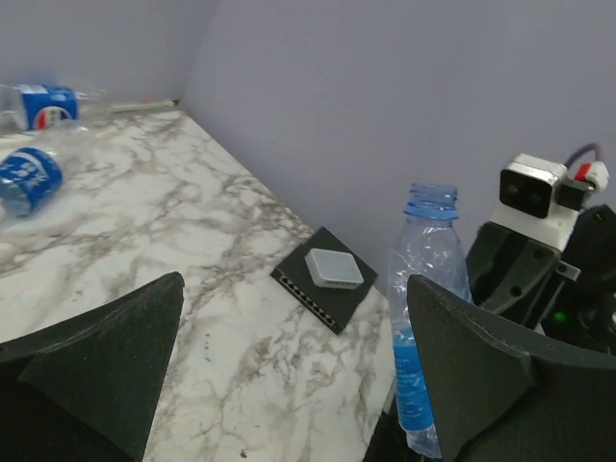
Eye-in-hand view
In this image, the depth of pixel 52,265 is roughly 462 mm.
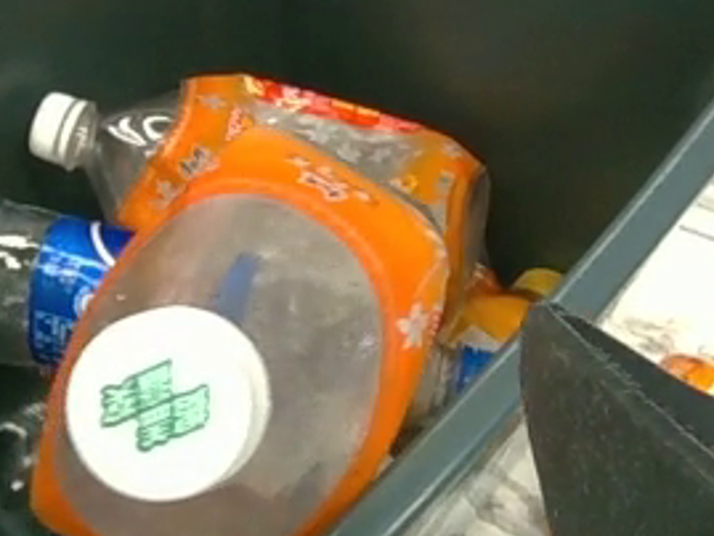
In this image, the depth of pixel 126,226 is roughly 421 mm.
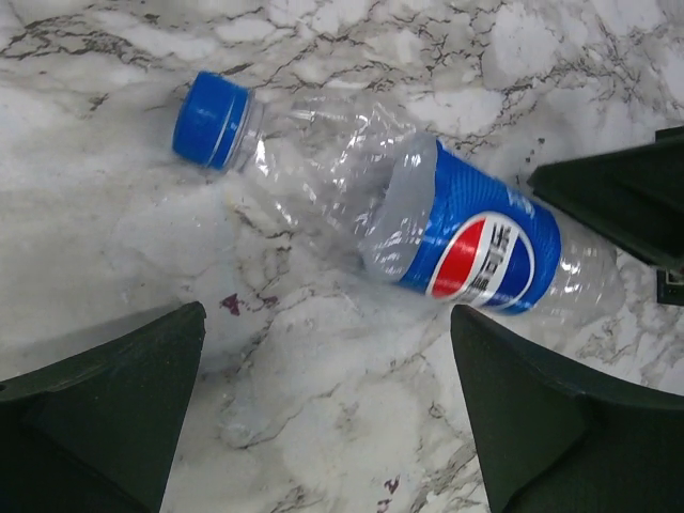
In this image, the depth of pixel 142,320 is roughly 152 mm.
